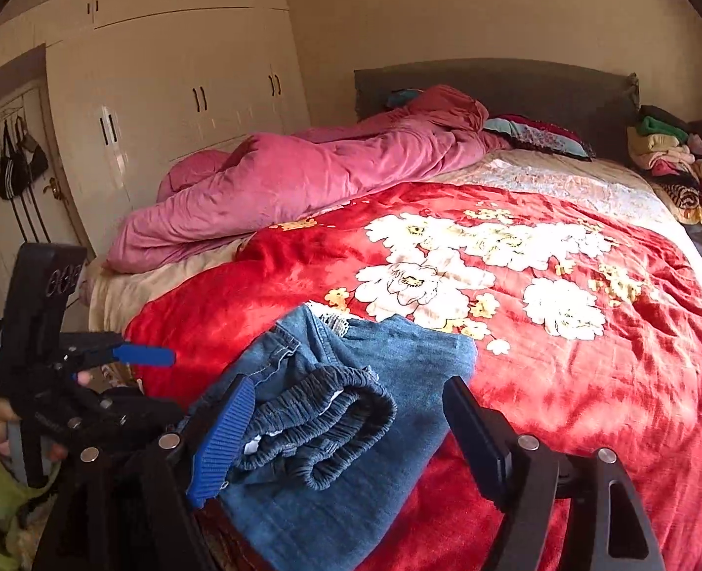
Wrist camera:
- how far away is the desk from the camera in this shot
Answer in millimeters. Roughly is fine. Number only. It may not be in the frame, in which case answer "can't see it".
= can't see it
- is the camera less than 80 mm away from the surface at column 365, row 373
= no
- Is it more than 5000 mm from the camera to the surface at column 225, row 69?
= no
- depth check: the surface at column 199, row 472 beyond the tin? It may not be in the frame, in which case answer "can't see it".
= can't see it
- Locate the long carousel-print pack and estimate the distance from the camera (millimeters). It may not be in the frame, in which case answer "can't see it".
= can't see it
